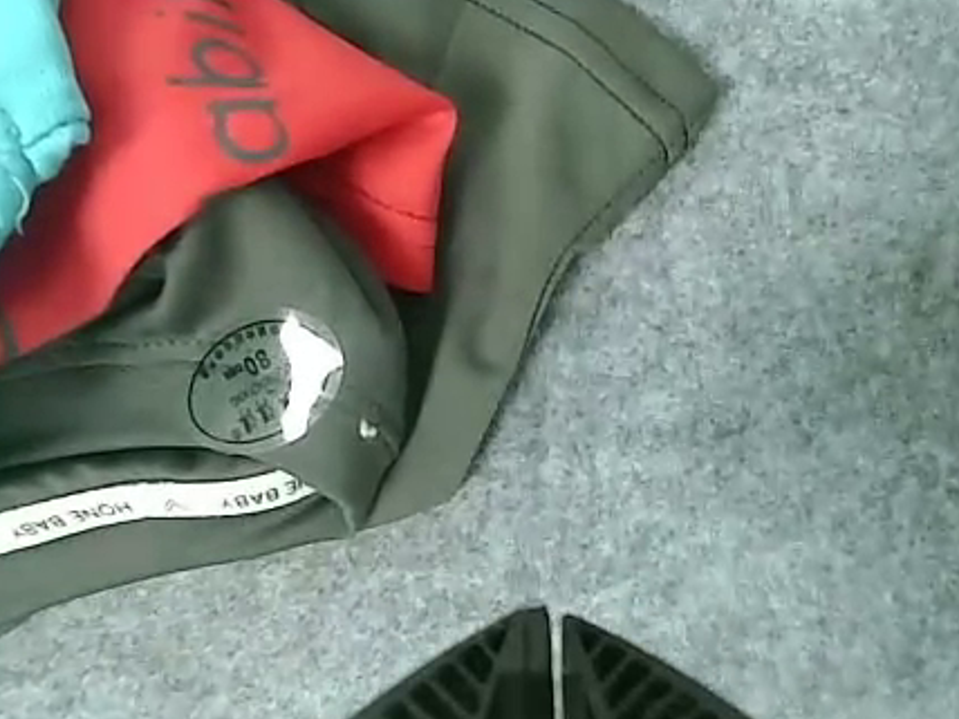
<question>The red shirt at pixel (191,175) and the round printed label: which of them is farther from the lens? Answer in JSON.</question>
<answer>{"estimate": "round printed label"}</answer>
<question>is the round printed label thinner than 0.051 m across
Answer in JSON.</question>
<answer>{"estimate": true}</answer>
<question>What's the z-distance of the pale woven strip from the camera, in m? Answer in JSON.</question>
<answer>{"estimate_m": 0.205}</answer>
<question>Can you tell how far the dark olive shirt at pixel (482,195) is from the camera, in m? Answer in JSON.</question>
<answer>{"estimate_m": 0.220}</answer>
